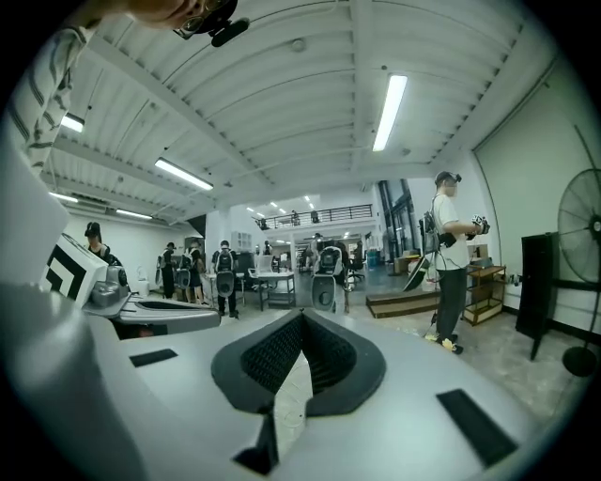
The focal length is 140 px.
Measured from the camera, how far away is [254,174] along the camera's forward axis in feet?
8.269

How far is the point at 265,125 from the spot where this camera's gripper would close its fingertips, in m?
2.238

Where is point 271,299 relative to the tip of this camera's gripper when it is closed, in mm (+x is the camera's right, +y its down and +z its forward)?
(-657, 1266, 2898)

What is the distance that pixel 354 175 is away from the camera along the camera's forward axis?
282.8cm

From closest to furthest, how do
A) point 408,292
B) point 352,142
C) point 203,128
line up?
point 203,128, point 352,142, point 408,292

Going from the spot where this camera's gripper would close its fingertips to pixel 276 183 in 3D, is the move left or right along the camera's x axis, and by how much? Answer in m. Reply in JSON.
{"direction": "left", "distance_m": 0.588}

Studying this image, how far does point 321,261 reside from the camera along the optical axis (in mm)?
1887

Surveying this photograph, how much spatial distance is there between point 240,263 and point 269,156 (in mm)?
2621

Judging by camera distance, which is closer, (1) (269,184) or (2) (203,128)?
(2) (203,128)

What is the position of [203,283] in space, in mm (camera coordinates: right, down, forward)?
(-2399, 1051, 2991)

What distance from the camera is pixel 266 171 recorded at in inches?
106.73

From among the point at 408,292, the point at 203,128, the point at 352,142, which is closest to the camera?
the point at 203,128

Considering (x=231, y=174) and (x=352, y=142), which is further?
(x=231, y=174)

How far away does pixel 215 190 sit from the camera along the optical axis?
10.258 feet

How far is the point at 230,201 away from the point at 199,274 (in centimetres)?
206.5

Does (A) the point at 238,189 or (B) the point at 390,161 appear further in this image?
(A) the point at 238,189

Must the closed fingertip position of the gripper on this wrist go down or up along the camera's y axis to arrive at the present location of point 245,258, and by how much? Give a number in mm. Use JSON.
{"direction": "down", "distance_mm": 434}

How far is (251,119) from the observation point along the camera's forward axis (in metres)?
1.454

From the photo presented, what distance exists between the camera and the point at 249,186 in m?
3.173

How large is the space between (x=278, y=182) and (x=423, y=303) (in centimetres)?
384.8

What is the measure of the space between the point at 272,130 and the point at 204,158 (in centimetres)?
132.0

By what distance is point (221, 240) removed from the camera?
3466 mm

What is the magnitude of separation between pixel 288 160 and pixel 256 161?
1.982ft

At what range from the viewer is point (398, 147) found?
79.89 inches

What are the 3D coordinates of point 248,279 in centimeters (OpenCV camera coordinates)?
(-138.0, 101.9, 348.9)

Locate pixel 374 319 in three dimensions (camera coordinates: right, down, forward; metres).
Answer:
(1.151, 1.263, 1.937)

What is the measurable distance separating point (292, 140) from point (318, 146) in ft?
1.487
